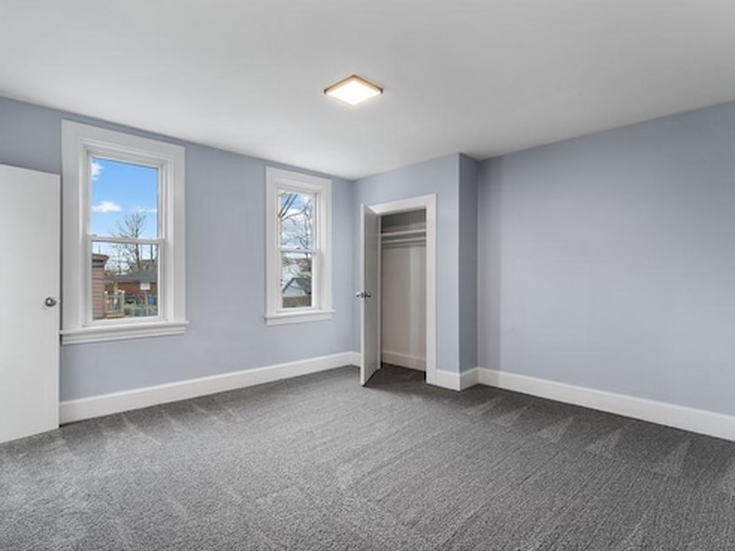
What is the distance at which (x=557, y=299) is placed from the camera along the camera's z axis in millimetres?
4010

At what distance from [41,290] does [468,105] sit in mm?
3367

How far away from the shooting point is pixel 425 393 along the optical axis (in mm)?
4116

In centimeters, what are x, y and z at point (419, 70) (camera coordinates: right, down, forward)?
(30, -125, 256)

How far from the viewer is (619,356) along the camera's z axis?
144 inches

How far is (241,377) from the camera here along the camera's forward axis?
405 cm

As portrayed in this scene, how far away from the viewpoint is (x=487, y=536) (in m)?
1.90

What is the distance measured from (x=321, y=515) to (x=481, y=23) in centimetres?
254

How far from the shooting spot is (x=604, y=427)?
3.31 m

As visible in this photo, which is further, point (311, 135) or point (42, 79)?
point (311, 135)

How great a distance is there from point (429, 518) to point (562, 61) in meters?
2.60

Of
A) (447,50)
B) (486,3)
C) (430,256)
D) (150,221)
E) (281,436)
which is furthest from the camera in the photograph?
(430,256)

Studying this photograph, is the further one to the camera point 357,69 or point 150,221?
point 150,221

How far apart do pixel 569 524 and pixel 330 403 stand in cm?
207

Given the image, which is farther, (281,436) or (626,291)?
(626,291)

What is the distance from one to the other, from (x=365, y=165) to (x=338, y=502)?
3.50m

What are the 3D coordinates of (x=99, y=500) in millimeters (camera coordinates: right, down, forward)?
(-1385, 1164, 1986)

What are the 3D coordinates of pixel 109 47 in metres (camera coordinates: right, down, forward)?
(-1.42, -1.25, 2.12)

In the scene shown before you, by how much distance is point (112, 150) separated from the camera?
3.22 meters

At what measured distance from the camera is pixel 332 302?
16.6 ft

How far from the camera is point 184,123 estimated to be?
127 inches

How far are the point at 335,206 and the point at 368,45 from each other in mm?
2904

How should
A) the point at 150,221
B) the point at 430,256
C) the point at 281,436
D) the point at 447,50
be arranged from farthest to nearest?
the point at 430,256 > the point at 150,221 > the point at 281,436 > the point at 447,50
